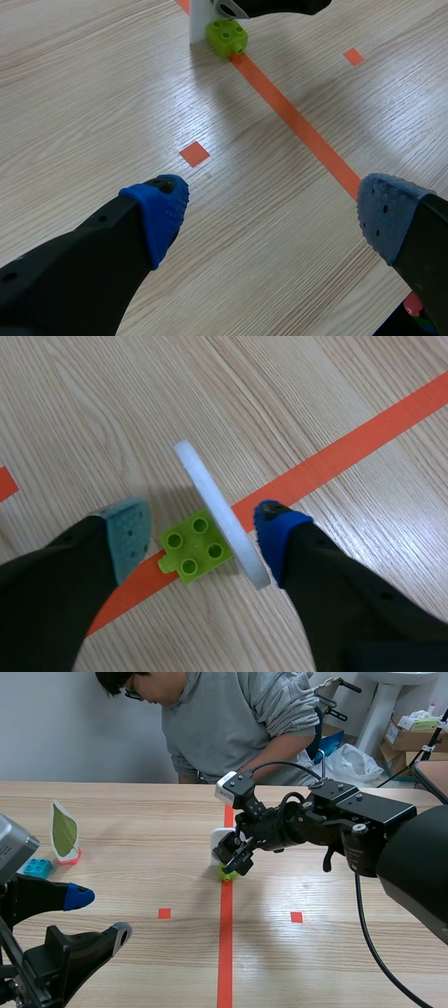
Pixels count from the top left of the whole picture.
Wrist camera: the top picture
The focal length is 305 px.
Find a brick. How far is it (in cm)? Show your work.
Pixel: (227, 37)
Endpoints: (214, 20), (240, 53)
Size in pixels = sqrt((240 - 214)**2 + (53 - 20)**2) = 42 px
Real size ~ 4.0 cm
Depth = focal length * real size / size in pixels = 305 * 4.0 / 42 = 29.0 cm
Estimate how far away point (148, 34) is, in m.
0.312
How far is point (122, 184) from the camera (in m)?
0.255
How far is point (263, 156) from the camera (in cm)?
28.0
